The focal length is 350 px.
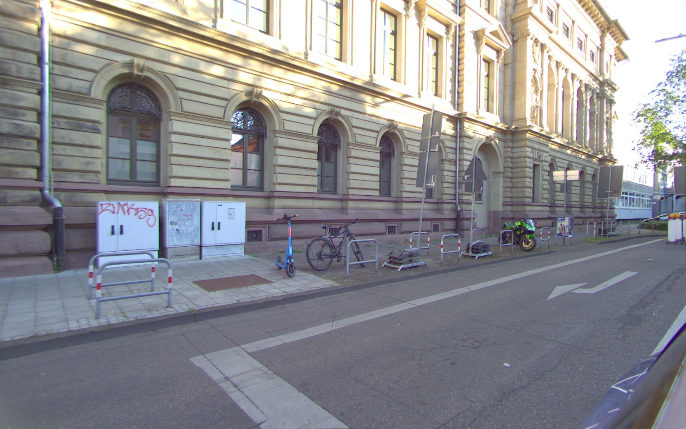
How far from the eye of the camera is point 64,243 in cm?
724

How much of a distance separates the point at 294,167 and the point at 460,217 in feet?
30.3

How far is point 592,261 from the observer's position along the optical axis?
1057 centimetres

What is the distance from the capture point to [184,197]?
8449 mm

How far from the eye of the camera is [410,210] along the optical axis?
14.8m

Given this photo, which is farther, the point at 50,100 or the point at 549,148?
the point at 549,148

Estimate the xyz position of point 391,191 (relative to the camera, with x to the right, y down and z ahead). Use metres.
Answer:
(2.24, -0.78, 14.92)

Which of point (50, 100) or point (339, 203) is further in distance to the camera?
point (339, 203)

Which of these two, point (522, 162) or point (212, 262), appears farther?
point (522, 162)

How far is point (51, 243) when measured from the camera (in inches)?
275

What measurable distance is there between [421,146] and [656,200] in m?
57.6

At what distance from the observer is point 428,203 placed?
16.3 metres

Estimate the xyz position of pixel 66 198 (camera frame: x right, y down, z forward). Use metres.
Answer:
(-5.72, -0.23, 7.48)

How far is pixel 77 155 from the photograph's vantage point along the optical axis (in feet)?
25.1

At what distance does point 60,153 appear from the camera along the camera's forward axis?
7450 millimetres

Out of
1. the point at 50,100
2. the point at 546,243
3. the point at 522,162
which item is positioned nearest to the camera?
the point at 50,100

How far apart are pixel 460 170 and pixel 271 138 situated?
10.1 m

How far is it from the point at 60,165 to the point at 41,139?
0.56 m

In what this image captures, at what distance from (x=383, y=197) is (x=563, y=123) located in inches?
671

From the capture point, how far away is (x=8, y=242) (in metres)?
6.54

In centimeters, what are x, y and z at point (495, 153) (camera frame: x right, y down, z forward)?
(864, -303, 1950)

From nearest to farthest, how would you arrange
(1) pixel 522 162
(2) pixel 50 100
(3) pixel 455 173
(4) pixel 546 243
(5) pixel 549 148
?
(2) pixel 50 100, (4) pixel 546 243, (3) pixel 455 173, (1) pixel 522 162, (5) pixel 549 148

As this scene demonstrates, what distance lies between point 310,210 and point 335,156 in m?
2.55
